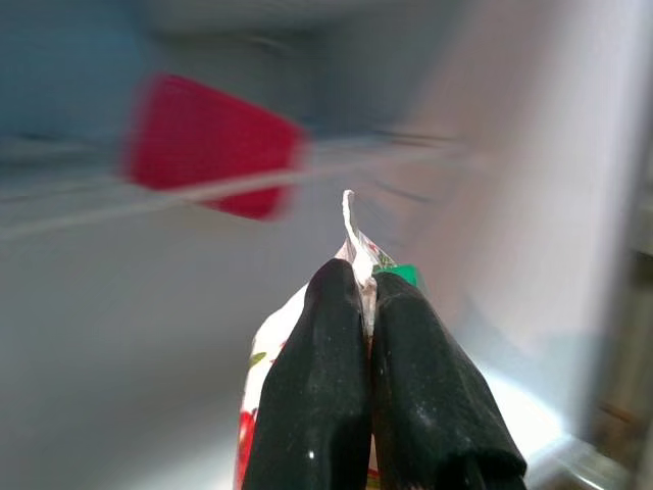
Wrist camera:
Could you check which is nearer to the camera, pixel x=553, y=261 or pixel x=484, y=282?

Pixel x=553, y=261.

What's the camera's distance to pixel x=520, y=466, in centimeters?

Approx. 5.7 centimetres.

Next: depth of pixel x=526, y=262 minus depth of pixel x=593, y=18. Use centimeters.

Approx. 7.0 centimetres.

Which one is farther, camera-wise: pixel x=569, y=249 or pixel x=413, y=355?

Pixel x=569, y=249.

